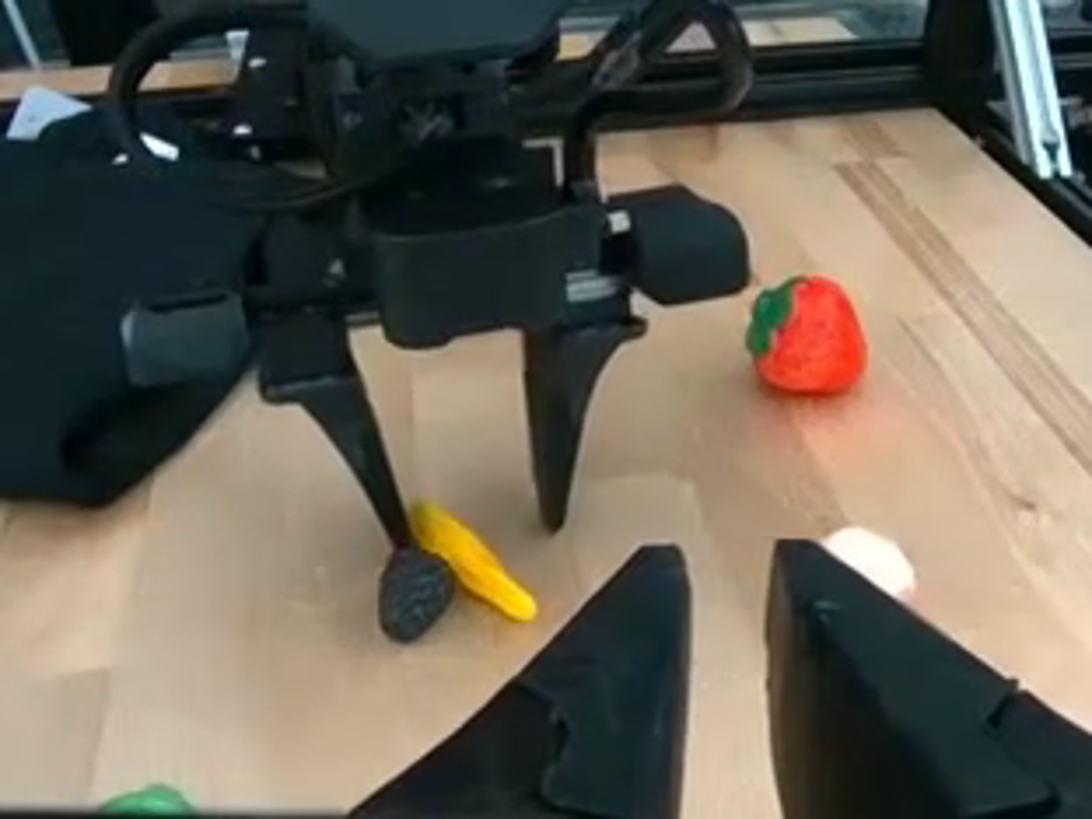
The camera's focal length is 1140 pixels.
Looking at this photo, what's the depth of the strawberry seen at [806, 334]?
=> About 424mm
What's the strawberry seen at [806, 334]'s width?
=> About 41mm
